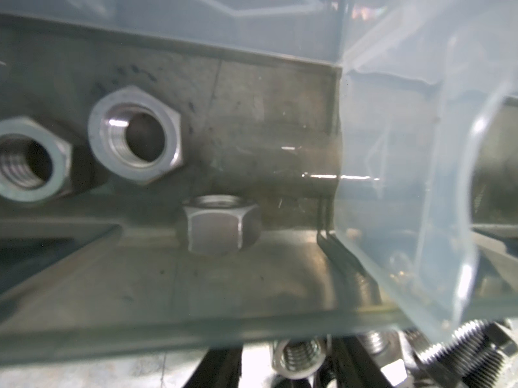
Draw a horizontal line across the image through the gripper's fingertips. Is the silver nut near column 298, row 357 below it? Yes.
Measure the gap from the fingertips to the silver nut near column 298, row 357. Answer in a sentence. The gap between the jaw tips and the silver nut near column 298, row 357 is about 0.016 m.
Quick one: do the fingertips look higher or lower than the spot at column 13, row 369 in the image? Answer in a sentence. The fingertips are higher in the image.
